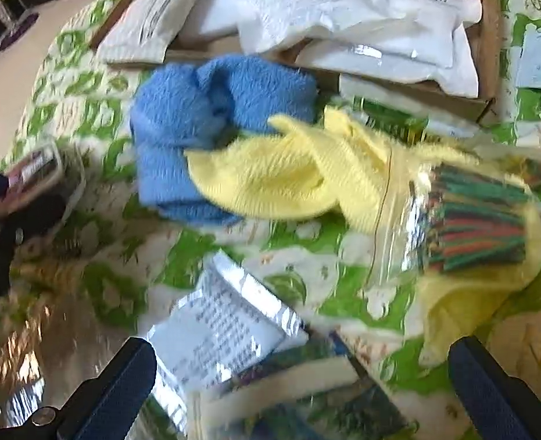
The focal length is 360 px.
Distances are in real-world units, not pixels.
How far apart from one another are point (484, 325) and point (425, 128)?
8.7 cm

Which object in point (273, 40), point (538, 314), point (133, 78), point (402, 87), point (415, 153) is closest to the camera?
point (538, 314)

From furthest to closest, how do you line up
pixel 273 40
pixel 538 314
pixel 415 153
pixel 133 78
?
pixel 133 78
pixel 273 40
pixel 415 153
pixel 538 314

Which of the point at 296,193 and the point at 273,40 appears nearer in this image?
the point at 296,193

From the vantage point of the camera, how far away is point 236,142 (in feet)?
0.648

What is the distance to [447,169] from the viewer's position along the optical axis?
137 mm

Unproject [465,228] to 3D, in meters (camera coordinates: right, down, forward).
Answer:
(0.077, 0.003, 0.128)

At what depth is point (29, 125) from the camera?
0.982 feet

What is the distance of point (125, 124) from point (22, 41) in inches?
82.24

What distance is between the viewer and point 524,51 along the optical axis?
8.07 inches

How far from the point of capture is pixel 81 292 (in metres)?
0.191

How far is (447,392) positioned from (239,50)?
256 mm

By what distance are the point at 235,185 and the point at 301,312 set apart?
0.236ft

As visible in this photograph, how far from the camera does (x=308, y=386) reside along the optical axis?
0.139 m

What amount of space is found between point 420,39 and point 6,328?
32.7 centimetres

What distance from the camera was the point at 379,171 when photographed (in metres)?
0.148

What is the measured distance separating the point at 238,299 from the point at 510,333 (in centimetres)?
13.1

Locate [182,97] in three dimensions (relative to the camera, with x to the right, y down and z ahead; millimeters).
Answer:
(-50, -68, 188)

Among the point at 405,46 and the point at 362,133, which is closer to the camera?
the point at 362,133

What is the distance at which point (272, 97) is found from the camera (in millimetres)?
195

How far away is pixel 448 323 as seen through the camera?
125 mm

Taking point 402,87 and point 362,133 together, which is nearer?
point 362,133

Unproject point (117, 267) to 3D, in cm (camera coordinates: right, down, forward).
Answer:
(-9.1, 2.7, 19.9)
